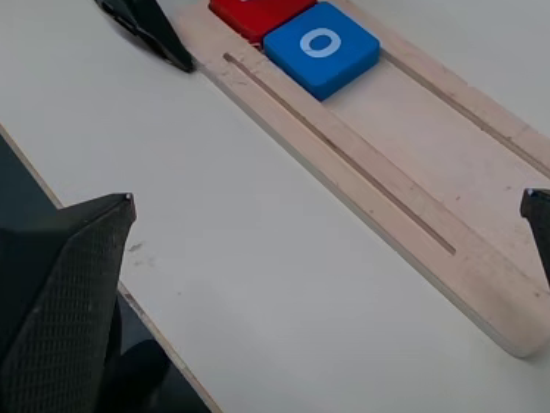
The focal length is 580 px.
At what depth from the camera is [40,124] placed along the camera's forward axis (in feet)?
0.690

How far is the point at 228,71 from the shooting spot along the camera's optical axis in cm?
21.1

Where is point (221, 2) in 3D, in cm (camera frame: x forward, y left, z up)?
(22.2, 2.1, 8.0)

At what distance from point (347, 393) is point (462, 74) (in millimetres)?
116

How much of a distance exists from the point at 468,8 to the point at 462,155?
0.217ft

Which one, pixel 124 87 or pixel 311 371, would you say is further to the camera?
pixel 124 87

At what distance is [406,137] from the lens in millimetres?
197

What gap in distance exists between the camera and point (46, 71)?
0.723ft

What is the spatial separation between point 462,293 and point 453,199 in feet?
0.101

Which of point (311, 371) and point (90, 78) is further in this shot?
point (90, 78)

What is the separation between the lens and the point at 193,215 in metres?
0.189

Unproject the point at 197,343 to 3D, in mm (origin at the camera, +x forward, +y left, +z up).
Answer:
(172, 22, -39)

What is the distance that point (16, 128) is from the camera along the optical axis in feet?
0.692

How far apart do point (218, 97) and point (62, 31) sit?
0.247 ft

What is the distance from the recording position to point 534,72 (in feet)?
0.667

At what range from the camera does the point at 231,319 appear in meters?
0.174

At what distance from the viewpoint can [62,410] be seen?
7.4 centimetres

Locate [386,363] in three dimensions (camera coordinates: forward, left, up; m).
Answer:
(0.166, -0.031, -0.043)

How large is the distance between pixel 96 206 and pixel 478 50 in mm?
164

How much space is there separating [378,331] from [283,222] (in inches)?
1.72
